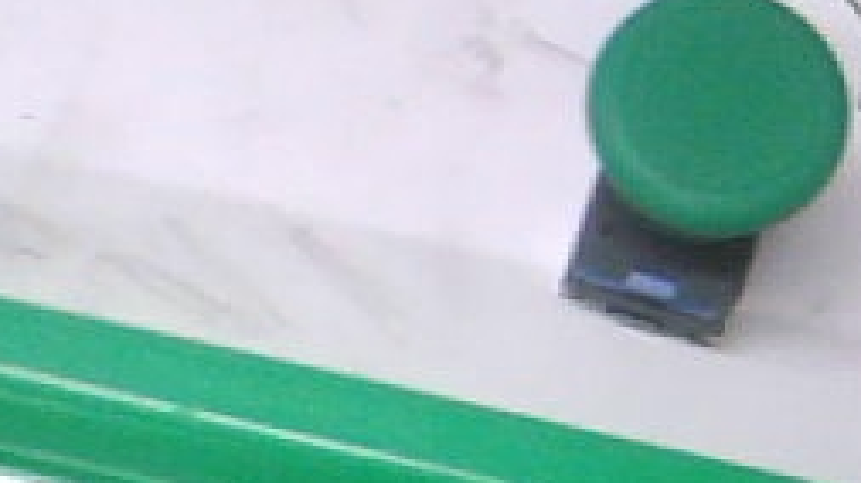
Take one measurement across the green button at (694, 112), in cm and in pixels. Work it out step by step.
Real size ≈ 3.7 cm
Edge pixels: (590, 112), (849, 112)
Apparent size = 849 - 590 = 259 px
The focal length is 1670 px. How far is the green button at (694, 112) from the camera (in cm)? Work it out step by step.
Depth = focal length · real size / apparent size = 1670 · 3.7 / 259 = 23.9 cm
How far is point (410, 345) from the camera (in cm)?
30.4
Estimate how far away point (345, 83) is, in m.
0.323
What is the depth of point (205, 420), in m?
0.268
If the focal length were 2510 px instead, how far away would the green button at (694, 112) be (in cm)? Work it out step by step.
Depth = focal length · real size / apparent size = 2510 · 3.7 / 259 = 35.9 cm
